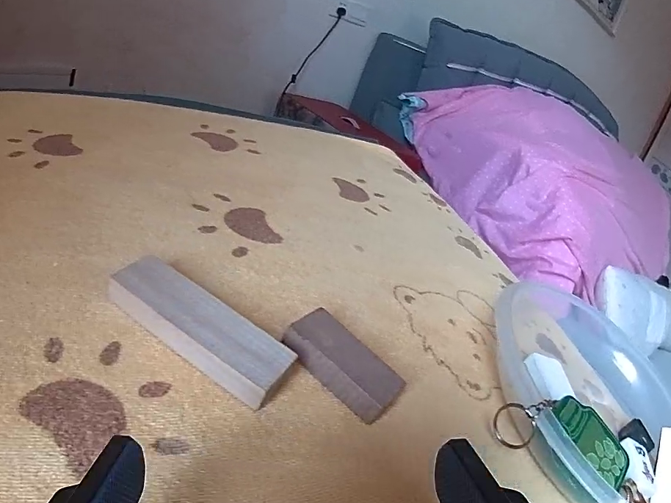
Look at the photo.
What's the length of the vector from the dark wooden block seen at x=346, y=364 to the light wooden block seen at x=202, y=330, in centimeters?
around 6.8 centimeters
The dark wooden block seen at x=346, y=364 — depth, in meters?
around 0.210 meters
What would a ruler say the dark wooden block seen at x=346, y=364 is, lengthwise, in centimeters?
around 6.1 centimeters
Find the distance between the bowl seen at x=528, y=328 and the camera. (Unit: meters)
around 0.336 meters
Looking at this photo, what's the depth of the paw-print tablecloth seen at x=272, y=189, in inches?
around 13.8 inches
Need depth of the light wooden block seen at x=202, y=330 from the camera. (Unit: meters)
around 0.194 meters
